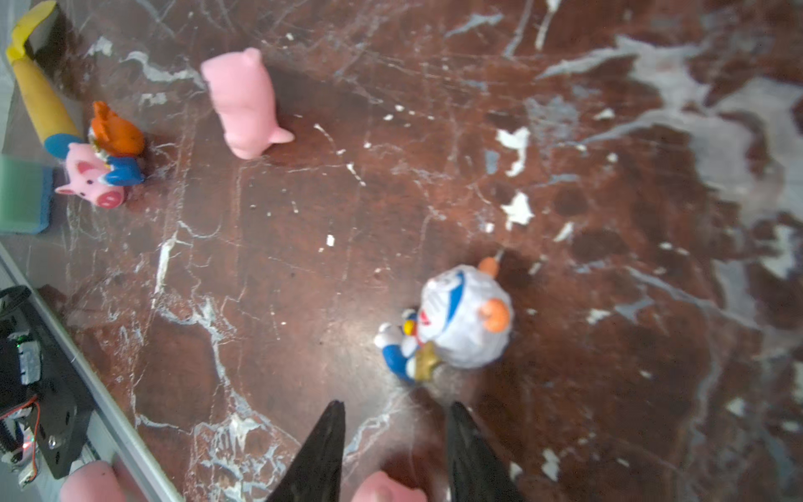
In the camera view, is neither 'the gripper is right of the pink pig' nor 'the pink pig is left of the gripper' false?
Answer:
yes
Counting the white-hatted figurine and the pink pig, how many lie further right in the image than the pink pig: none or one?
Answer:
one
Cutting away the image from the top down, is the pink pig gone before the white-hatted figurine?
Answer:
yes
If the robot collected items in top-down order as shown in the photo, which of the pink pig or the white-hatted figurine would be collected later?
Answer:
the white-hatted figurine
